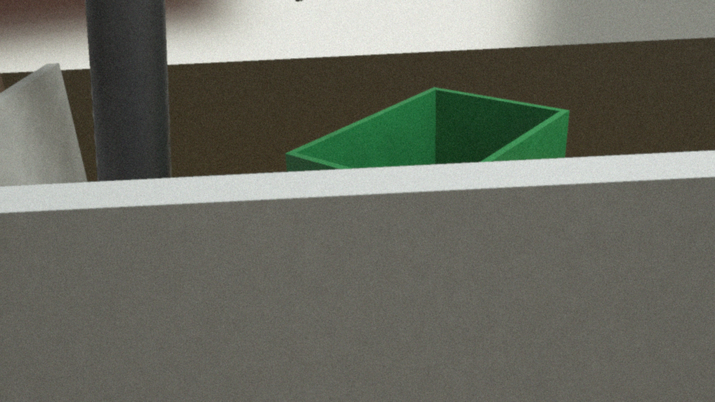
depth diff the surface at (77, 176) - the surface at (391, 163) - 21.8cm.
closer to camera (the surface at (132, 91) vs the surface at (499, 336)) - The surface at (499, 336).
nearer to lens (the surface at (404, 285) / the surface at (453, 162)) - The surface at (404, 285).
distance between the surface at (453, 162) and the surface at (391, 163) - 11.5cm.
